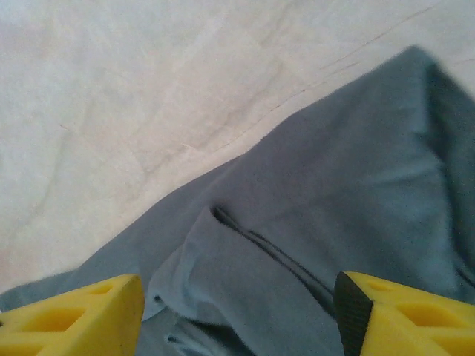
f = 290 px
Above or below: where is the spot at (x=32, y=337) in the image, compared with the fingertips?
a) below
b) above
a
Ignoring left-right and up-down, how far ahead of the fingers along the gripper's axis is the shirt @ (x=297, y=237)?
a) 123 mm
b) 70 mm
b
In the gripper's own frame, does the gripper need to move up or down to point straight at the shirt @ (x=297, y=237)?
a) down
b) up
a
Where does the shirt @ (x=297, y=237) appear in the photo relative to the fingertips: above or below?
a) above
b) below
a
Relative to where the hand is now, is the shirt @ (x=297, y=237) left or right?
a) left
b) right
b
